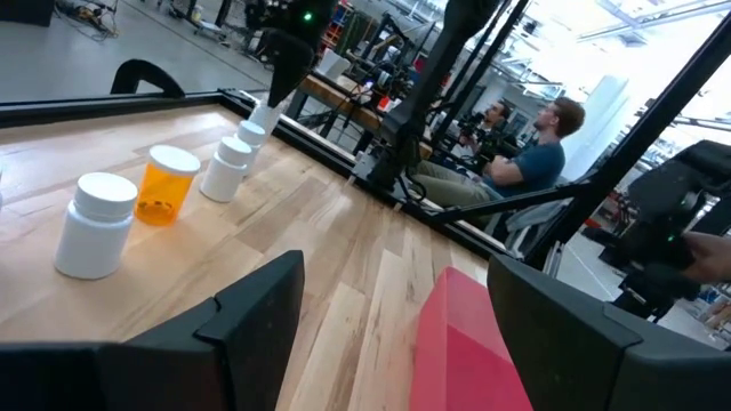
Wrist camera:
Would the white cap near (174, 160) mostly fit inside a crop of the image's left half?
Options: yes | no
yes
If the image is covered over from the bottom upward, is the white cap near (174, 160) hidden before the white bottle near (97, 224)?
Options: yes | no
no
